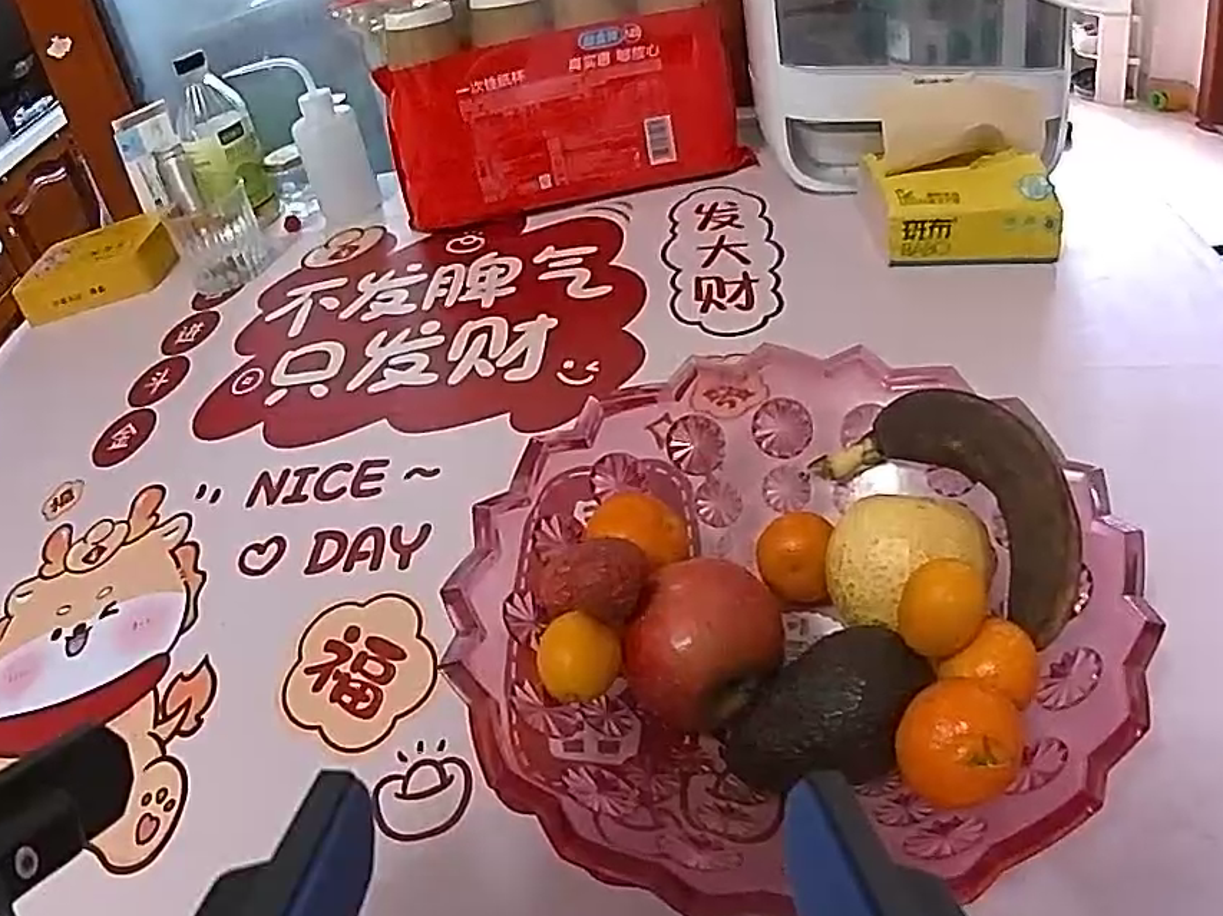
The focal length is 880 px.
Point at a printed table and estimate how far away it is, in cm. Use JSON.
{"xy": [1220, 377], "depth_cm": 44.3}
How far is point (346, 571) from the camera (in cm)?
46.2
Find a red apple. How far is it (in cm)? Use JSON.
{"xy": [704, 640], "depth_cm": 31.8}
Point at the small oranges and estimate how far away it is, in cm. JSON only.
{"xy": [962, 741], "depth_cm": 26.2}
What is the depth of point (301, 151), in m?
0.726
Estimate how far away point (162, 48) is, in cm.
75.7
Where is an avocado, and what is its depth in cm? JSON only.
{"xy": [827, 707], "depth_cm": 29.9}
